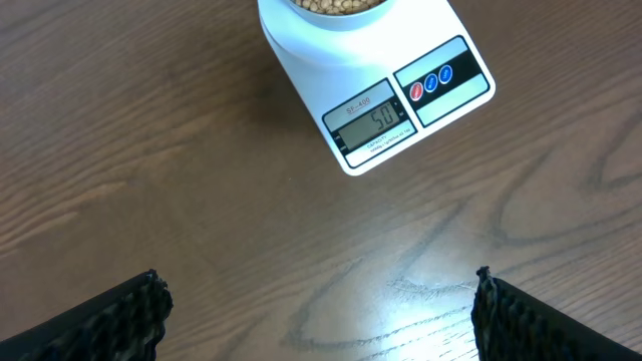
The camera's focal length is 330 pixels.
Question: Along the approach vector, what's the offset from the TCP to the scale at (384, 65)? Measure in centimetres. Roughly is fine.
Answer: Counting only the direction the gripper points, the scale at (384, 65) is ahead of the jaw tips by 23cm.

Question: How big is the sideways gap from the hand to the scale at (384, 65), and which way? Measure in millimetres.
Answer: To line the gripper up with the scale at (384, 65), it needs to move 53mm right.

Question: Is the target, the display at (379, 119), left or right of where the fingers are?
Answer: Horizontally, the display at (379, 119) is offset from the gripper to the right.

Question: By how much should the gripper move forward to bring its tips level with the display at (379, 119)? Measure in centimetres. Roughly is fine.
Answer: The display at (379, 119) lies ahead of the gripper tips, along the gripper axis, by 21cm.

